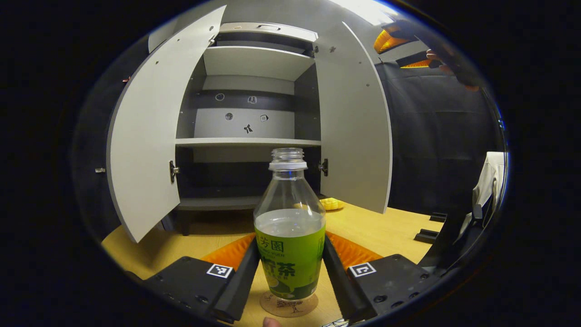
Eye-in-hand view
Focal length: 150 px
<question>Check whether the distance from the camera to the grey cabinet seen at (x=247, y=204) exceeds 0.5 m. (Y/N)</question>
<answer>N.</answer>
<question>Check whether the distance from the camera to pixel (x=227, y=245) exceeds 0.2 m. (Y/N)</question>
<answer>N.</answer>
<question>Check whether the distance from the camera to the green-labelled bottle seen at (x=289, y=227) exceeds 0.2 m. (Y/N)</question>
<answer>N.</answer>
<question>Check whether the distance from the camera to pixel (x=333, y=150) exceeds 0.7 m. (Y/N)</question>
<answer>N.</answer>
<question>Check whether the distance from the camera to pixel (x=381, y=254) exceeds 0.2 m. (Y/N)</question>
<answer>Y.</answer>
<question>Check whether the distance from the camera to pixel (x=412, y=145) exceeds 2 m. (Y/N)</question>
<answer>N.</answer>
